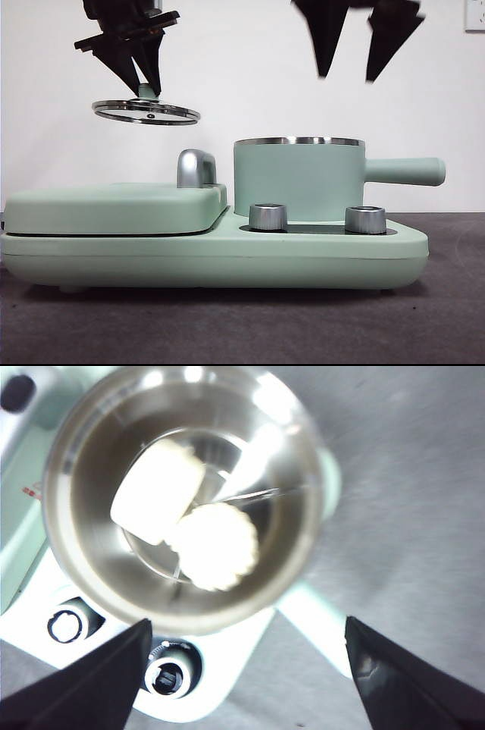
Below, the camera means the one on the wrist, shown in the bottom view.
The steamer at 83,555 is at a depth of 8 in.
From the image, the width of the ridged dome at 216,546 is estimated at 2 in.
